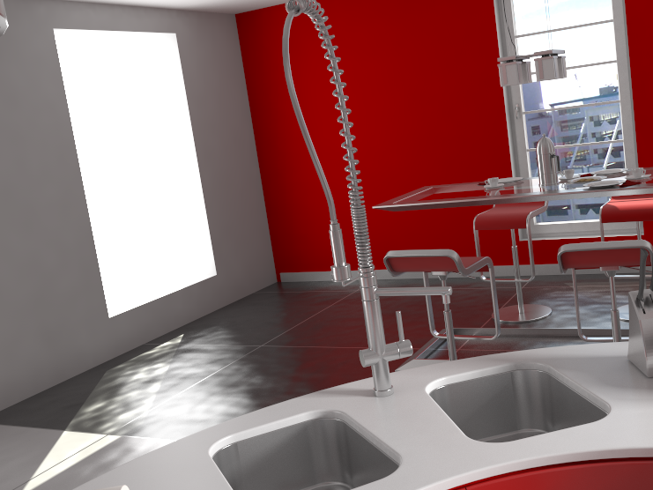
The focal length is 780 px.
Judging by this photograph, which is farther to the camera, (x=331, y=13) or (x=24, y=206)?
(x=331, y=13)

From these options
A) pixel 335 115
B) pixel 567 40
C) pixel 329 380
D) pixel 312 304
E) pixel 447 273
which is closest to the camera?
pixel 447 273

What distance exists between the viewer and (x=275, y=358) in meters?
5.29

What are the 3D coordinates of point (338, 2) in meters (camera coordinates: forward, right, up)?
(6.84, 0.11, 2.13)

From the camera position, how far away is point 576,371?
181cm

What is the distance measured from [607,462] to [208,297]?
5.68 metres

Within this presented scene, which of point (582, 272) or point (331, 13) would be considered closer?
point (582, 272)

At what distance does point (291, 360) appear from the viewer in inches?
204

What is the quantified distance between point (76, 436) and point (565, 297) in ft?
11.3

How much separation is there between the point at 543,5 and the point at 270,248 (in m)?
3.40

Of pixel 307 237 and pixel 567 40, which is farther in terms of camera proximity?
pixel 307 237

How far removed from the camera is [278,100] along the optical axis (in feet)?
24.1

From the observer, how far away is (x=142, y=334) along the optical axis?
6.18 meters

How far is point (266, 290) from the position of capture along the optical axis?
748 cm

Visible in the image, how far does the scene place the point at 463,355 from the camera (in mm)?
4746

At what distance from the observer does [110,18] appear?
237 inches

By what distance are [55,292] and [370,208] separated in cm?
286

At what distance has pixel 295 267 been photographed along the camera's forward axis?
7663 millimetres

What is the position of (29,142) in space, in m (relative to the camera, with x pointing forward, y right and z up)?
(5.35, -1.98, 0.69)

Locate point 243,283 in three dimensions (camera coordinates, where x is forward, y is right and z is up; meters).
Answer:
(7.33, -0.77, -0.36)

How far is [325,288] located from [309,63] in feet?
6.76

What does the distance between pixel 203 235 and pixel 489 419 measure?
5.28 meters

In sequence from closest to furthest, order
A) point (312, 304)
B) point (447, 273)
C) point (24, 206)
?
point (447, 273), point (24, 206), point (312, 304)
